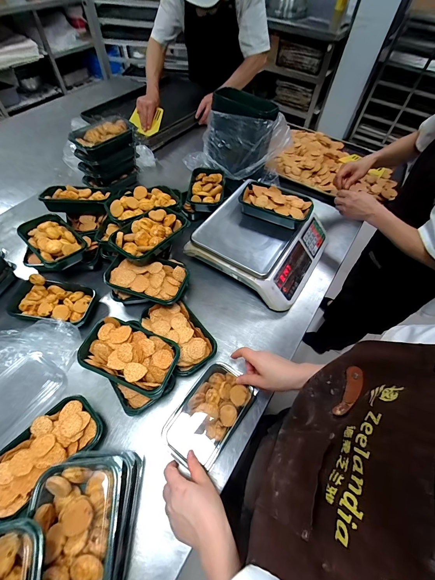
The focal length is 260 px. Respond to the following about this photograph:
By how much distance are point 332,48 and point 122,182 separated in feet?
7.59

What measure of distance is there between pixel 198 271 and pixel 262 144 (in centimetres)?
42.7

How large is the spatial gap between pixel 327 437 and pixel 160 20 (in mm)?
1518

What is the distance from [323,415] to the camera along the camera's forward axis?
1.043 feet

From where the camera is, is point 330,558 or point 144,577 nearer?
point 330,558

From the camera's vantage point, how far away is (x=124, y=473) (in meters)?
0.41

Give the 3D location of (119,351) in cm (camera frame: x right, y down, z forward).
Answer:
(-19.1, 12.0, 50.1)

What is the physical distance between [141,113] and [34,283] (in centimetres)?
83.8

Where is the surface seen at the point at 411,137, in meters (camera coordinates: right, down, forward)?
(0.550, -0.433, 0.729)

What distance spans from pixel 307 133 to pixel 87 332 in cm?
113.5

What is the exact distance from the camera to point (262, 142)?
2.513 feet

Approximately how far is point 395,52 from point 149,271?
2037 mm

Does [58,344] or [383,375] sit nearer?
[383,375]

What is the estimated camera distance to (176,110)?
1480 millimetres

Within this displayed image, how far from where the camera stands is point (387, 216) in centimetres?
63.7

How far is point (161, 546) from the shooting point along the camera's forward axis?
17.06 inches

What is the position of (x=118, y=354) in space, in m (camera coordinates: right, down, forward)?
(-0.192, 0.124, 0.500)

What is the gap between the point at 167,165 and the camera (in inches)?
41.28

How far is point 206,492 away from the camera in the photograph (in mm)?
387

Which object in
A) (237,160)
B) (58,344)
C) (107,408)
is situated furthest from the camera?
(237,160)

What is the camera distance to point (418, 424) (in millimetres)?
209

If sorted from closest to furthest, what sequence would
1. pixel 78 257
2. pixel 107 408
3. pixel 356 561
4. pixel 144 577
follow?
1. pixel 356 561
2. pixel 144 577
3. pixel 107 408
4. pixel 78 257

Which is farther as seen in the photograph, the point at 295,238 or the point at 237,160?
the point at 237,160
